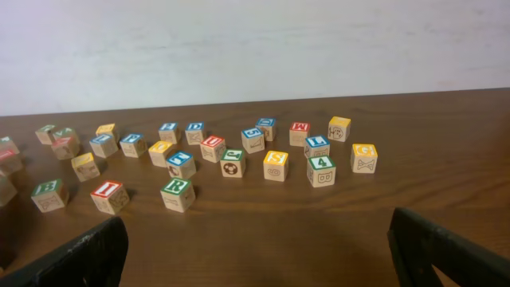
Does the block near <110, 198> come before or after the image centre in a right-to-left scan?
After.
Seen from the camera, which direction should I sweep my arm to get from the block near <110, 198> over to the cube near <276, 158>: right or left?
Right.
